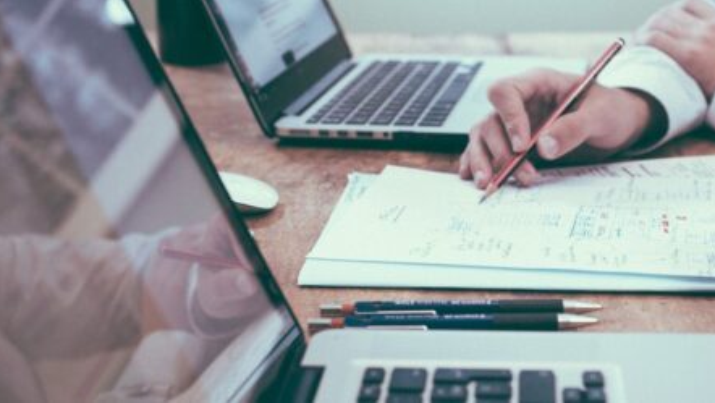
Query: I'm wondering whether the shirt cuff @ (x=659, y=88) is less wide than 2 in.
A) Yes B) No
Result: B) No
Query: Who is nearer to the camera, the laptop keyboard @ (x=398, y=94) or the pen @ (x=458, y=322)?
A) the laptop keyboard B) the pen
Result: B) the pen
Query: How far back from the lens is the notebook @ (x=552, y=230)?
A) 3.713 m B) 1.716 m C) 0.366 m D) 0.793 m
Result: D) 0.793 m
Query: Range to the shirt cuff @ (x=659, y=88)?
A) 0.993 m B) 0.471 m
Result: A) 0.993 m
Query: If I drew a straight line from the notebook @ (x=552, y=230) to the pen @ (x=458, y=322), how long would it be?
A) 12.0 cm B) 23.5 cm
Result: A) 12.0 cm
